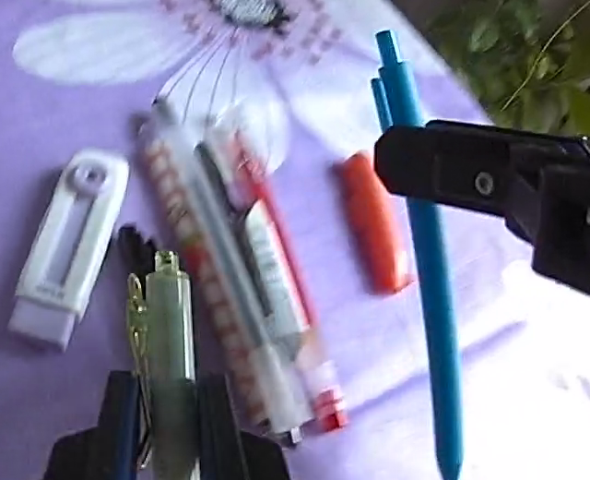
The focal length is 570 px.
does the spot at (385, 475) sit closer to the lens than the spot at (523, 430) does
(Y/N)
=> Y
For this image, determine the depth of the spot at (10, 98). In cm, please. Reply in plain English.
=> Depth: 22.0 centimeters.
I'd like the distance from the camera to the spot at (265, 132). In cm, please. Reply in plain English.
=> Estimated at 25.8 centimeters.
